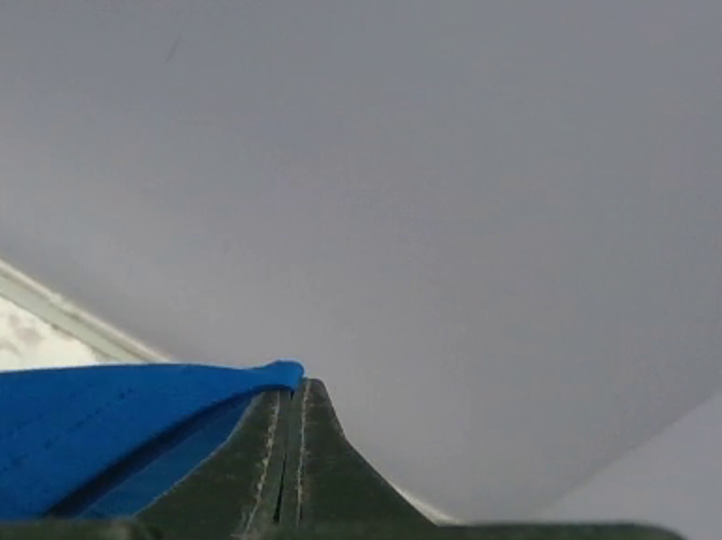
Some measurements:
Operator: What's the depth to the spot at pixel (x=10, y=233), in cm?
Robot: About 74.3 centimeters.
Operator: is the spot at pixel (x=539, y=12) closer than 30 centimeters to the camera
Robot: no
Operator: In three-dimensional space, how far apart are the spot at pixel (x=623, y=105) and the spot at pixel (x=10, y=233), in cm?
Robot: That's roughly 59.1 centimeters.
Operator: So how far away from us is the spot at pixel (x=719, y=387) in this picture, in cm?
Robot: Depth: 65.6 centimeters.
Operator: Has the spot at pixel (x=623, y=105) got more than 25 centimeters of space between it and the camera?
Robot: yes
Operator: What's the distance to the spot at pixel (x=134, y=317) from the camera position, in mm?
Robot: 772 millimeters, roughly.
